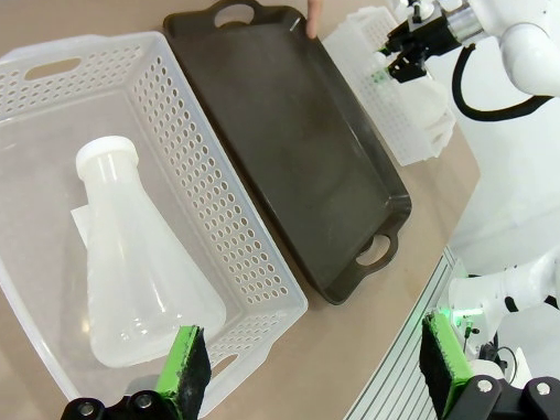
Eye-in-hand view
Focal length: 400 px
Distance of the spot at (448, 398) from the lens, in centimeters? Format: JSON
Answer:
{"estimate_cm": 9.4}
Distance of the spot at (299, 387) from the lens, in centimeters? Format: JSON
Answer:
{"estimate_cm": 40.4}
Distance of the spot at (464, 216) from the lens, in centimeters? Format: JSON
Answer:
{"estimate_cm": 166.9}
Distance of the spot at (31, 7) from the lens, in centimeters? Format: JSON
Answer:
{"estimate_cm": 32.2}
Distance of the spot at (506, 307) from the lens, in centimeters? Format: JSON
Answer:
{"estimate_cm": 83.9}
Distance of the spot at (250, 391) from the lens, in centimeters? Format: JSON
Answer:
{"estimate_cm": 36.4}
